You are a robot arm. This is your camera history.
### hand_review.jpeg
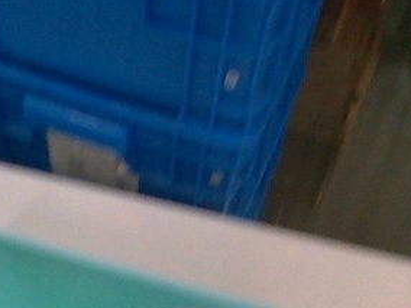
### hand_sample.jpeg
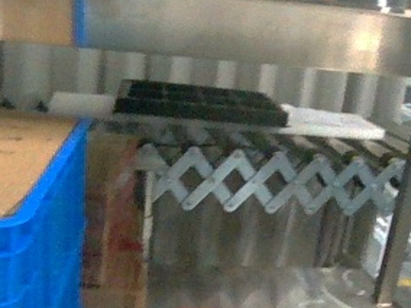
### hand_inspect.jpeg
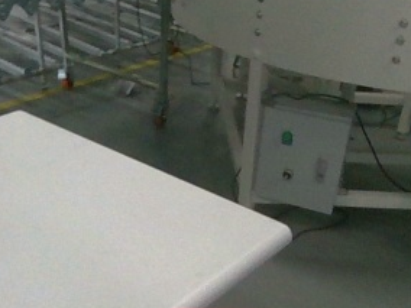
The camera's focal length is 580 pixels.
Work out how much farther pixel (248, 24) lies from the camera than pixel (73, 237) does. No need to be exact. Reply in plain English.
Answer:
Around 1049 millimeters, I think.
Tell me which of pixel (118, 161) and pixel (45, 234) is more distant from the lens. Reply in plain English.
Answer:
Pixel (118, 161), I'd say.
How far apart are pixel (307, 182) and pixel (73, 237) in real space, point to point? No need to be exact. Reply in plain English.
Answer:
1247 millimeters or so.
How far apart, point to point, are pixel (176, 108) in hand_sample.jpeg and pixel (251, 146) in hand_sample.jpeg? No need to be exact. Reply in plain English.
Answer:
My estimate is 231 millimeters.
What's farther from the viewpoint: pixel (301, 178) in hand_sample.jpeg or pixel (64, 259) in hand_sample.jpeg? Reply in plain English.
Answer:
Pixel (301, 178) in hand_sample.jpeg is farther.
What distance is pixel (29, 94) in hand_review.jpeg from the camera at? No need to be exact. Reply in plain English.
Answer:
About 537 millimeters.
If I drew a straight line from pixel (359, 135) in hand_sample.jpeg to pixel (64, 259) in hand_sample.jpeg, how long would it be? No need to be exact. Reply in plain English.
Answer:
I'd say 1177 millimeters.
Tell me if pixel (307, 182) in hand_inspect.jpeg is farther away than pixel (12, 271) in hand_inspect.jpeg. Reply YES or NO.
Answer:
YES.
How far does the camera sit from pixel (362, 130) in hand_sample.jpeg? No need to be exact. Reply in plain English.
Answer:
The camera is 1703 millimeters from pixel (362, 130) in hand_sample.jpeg.
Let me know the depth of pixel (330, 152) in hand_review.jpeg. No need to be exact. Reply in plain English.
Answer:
Estimated at 998 millimeters.
